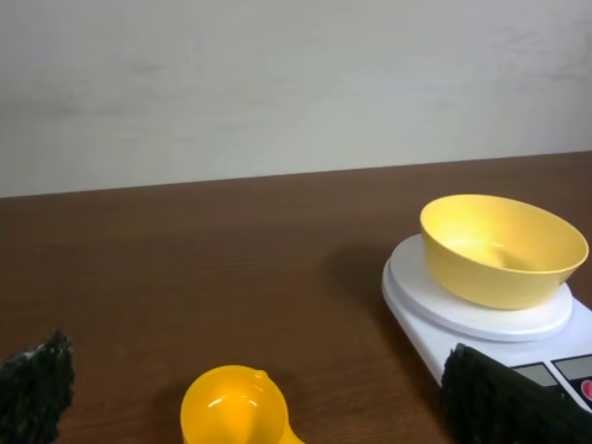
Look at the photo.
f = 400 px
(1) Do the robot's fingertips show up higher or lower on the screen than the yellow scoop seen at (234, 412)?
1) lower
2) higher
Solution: 2
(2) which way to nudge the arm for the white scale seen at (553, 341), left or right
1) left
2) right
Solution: 2
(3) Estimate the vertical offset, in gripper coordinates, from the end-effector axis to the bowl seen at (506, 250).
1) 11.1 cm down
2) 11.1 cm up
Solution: 1
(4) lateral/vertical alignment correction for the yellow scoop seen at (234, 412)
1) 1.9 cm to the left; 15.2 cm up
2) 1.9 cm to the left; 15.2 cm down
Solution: 2
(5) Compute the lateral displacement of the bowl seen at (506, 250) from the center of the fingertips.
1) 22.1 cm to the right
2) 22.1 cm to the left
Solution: 1
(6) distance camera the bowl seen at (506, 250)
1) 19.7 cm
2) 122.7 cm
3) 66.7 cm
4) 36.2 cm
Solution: 4
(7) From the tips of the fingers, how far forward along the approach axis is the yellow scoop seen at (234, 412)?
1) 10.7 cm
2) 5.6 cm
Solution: 1
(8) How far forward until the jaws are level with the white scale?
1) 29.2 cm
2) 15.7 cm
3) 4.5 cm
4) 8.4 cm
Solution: 2
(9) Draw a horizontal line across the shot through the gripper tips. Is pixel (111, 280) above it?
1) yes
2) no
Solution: 1
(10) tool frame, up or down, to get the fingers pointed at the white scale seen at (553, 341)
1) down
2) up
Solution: 1
